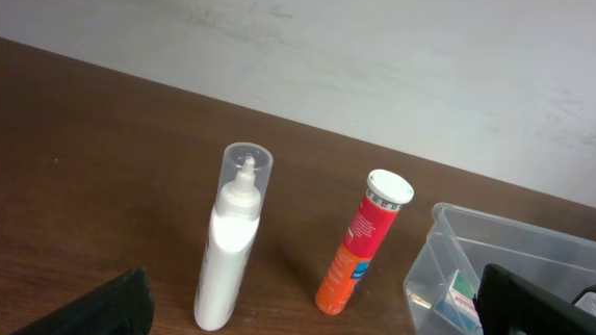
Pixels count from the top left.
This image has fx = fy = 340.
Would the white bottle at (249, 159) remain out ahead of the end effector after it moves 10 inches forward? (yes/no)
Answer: No.
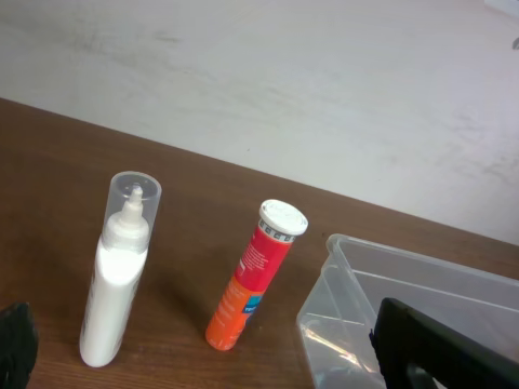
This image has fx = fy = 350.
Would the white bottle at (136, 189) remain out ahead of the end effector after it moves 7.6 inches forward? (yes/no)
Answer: No.
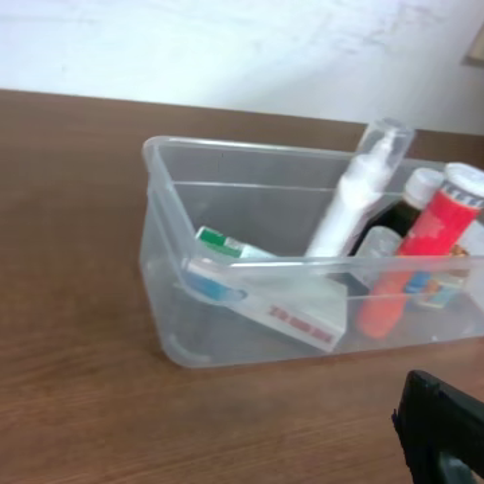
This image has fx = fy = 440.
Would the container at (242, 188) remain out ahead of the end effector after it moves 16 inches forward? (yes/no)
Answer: No.
